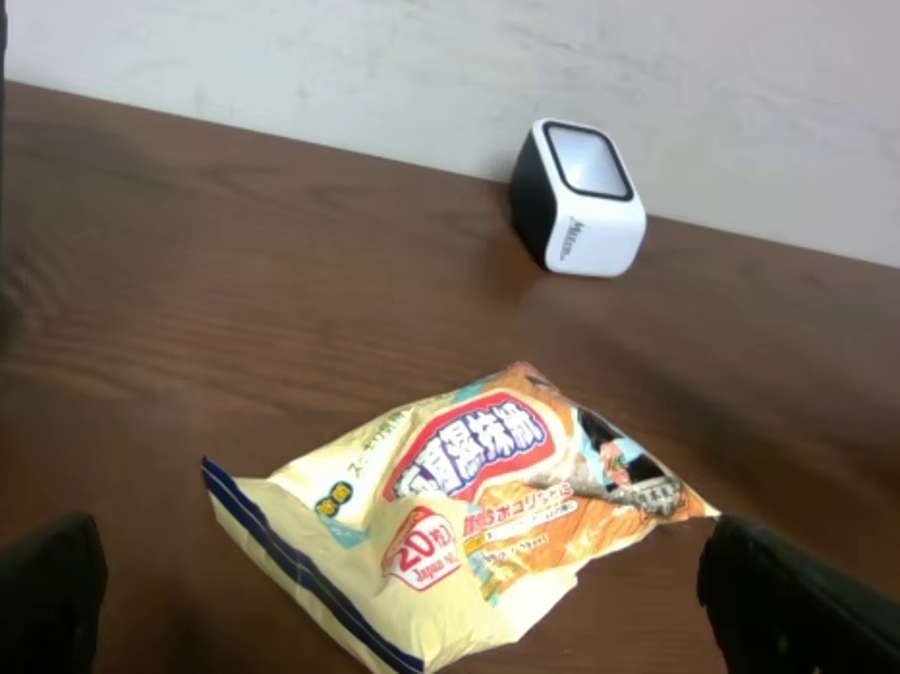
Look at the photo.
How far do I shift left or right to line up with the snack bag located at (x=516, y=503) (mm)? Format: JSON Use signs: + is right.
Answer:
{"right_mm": 48}
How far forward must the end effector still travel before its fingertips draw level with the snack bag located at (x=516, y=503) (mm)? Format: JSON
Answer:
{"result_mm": 123}
